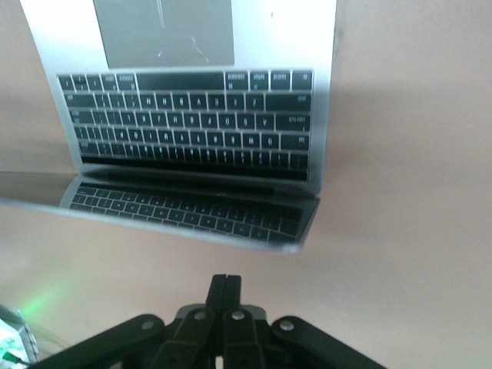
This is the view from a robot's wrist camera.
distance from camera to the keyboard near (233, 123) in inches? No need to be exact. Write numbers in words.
Eleven inches.
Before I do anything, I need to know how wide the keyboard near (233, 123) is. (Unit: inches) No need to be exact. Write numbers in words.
Four inches.
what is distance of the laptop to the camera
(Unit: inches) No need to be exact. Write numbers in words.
Eleven inches.
